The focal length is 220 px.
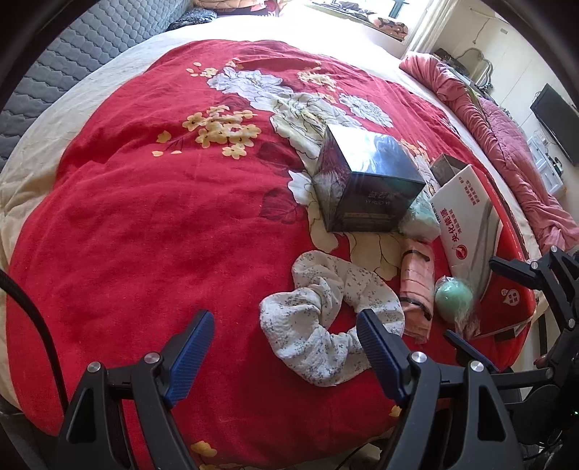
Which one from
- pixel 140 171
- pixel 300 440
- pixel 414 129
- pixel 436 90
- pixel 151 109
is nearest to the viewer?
pixel 300 440

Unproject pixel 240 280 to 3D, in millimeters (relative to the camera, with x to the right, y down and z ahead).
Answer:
(-33, 19, 155)

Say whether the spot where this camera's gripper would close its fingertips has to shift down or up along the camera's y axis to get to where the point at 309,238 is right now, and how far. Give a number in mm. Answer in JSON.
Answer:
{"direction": "up", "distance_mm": 47}

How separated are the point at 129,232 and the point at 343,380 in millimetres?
192

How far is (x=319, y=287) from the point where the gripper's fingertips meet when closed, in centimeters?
2.6

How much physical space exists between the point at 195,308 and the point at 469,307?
0.235 metres

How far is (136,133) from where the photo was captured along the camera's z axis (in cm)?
18.3

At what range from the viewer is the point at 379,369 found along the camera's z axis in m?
0.082

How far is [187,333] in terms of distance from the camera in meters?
0.089

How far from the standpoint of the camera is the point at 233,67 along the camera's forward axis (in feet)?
1.008

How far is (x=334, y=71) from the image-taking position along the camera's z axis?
0.385m

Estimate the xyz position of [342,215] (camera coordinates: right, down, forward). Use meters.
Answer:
(0.047, -0.032, 0.183)

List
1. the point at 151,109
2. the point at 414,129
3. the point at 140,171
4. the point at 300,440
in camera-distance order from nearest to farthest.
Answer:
1. the point at 300,440
2. the point at 140,171
3. the point at 151,109
4. the point at 414,129

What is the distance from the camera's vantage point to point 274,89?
11.75 inches

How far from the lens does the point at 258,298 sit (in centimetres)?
15.3

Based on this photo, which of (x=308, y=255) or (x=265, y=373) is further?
(x=308, y=255)

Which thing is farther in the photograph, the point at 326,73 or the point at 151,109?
the point at 326,73

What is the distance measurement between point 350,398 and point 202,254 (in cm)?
15.2

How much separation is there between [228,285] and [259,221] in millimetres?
58

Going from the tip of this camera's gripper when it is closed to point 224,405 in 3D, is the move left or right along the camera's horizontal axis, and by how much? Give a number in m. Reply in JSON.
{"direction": "left", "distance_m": 0.040}

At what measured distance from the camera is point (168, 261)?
144 millimetres

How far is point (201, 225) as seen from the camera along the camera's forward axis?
0.528 feet

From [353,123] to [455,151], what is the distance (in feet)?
1.031

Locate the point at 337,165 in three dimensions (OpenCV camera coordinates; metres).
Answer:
(0.040, -0.070, 0.164)

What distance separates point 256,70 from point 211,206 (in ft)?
1.161

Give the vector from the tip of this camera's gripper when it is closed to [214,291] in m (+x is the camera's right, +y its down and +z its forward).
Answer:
(-0.050, -0.008, 0.016)

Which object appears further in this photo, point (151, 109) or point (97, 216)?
point (151, 109)
